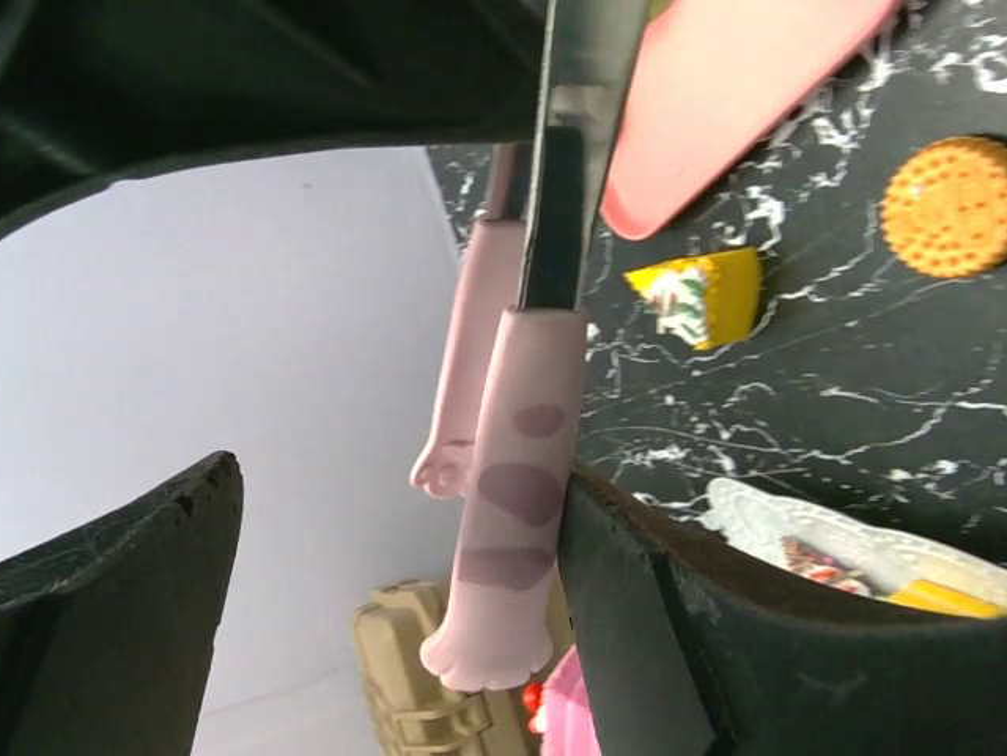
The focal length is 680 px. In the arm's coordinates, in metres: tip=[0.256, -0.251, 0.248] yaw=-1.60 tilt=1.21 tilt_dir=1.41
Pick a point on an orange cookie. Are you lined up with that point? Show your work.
Orange cookie: at (960, 196)
Spot straight below the gripper: right of the picture
Error right in the picture ≈ -0.040 m
Error up in the picture ≈ 0.003 m
Picture right, in the arm's axes = (cos(yaw), sin(yaw)) = (cos(-1.60), sin(-1.60)) = (-0.029, -1.000)
Picture up, in the arm's axes = (-sin(yaw), cos(yaw)) = (1.000, -0.029)
Move = error right × picture right + error up × picture up = -0.040 × (-0.029, -1.000) + 0.003 × (1.000, -0.029) = (0.004, 0.040) m
Goal = tip + move = (0.256, -0.251) + (0.004, 0.040) = (0.260, -0.211) m
Length of the move = √(0.004² + 0.040²) = 0.040 m
Lined up (within 0.02 m)? 0.040 ≥ 0.02, so no
